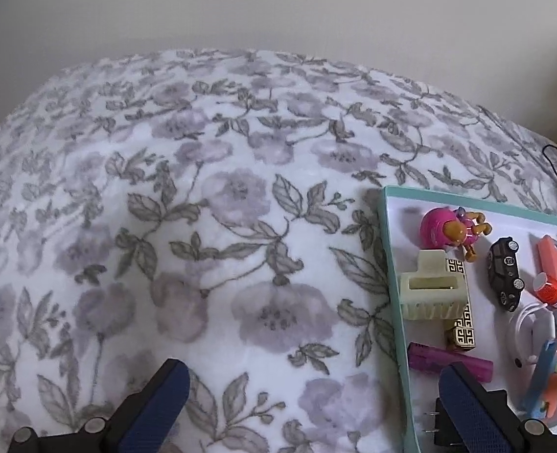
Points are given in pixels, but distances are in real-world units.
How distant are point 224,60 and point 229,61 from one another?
12 mm

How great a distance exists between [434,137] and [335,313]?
296 millimetres

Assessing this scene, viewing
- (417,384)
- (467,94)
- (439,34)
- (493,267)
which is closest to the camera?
(417,384)

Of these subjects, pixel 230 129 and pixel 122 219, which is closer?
pixel 122 219

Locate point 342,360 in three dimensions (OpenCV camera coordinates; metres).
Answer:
(0.045, 0.096, 0.196)

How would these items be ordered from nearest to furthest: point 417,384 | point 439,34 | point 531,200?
point 417,384 → point 531,200 → point 439,34

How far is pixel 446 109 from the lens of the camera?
0.421 meters

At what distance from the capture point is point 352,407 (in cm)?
17.5

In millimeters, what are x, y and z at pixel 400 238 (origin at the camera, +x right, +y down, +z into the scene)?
(110, 9, 258)

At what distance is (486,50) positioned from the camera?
15.53 inches

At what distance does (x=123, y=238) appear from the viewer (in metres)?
0.257

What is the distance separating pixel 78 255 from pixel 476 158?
0.490 metres

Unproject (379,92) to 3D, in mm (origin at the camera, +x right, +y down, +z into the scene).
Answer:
(153, -220, 428)

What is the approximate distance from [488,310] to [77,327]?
0.363 m

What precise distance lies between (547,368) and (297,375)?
8.00 inches

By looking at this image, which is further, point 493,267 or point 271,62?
point 271,62

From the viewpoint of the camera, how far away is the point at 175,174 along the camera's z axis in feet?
1.003

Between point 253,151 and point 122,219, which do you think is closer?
point 122,219

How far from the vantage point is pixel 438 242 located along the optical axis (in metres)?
0.229

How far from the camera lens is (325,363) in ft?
0.641

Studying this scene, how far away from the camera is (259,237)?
0.849 ft

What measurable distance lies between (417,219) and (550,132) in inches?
21.38

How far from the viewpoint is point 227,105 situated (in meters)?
0.383
